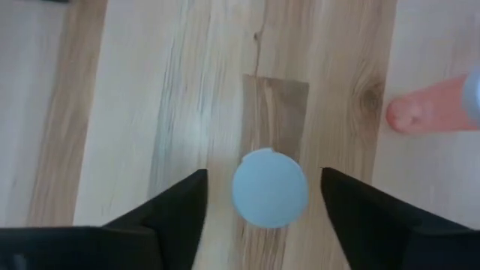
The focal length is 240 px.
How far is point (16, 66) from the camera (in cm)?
15.6
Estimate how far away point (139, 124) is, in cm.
15.1
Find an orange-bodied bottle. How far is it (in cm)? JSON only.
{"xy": [439, 109], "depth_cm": 10.4}
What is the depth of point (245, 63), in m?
0.148
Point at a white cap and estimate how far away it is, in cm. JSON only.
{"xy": [271, 187], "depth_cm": 8.2}
